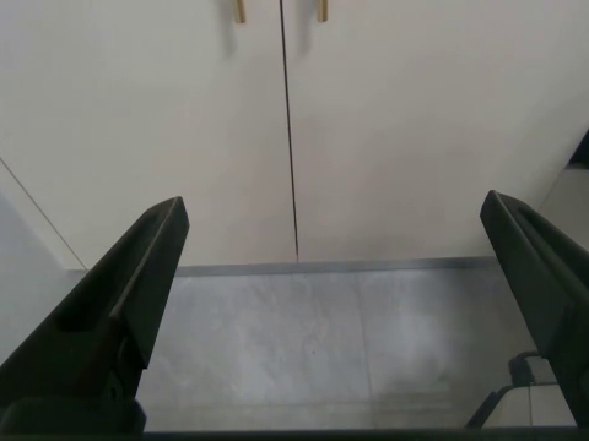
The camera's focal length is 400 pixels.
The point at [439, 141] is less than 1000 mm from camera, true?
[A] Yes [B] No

[A]

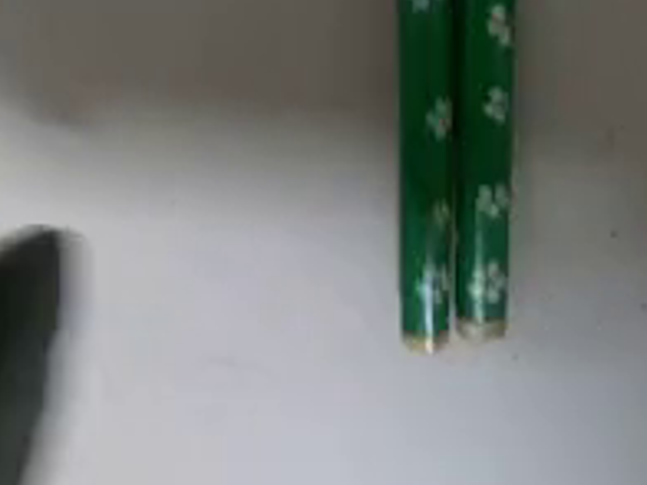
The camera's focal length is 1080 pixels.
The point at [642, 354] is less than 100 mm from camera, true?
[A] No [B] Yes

[A]

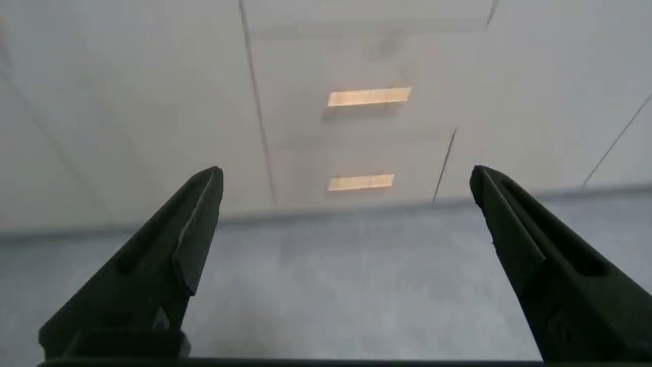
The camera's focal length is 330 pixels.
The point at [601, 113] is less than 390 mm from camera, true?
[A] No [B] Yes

[A]

